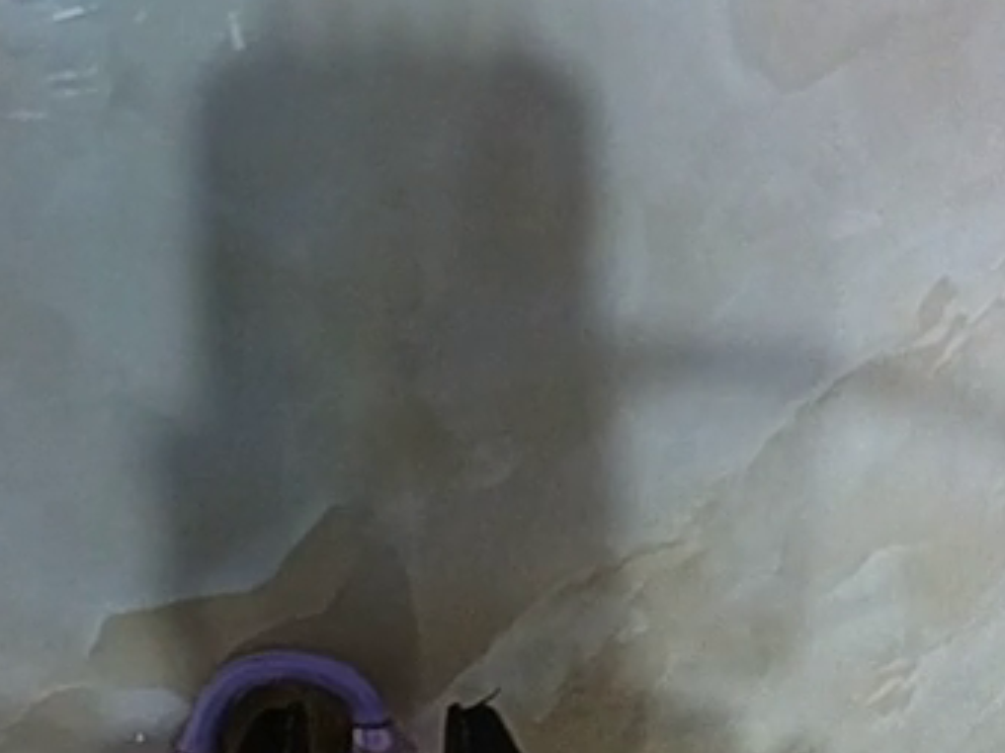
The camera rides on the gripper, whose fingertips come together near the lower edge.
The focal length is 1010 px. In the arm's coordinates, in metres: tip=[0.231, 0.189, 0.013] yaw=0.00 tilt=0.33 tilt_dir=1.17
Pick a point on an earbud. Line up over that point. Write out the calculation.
Earbud: at (280, 677)
Where the gripper would land: (375, 751)
Gap right in the picture ~ -0.009 m
Gap up in the picture ~ 0.007 m
Picture right, in the arm's axes = (cos(yaw), sin(yaw)) = (cos(0.00), sin(0.00)) = (1.000, 0.000)
Picture up, in the arm's axes = (-sin(yaw), cos(yaw)) = (0.000, 1.000)
Move = gap right * picture right + gap up * picture up = -0.009 * (1.000, 0.000) + 0.007 * (0.000, 1.000) = (-0.009, 0.007) m
New position = tip + move = (0.231, 0.189) + (-0.009, 0.007) = (0.222, 0.196) m
Distance to move = sqrt((-0.009)**2 + 0.007**2) = 0.011 m
Lined up before moving (within 0.02 m)? 0.011 < 0.02, so yes
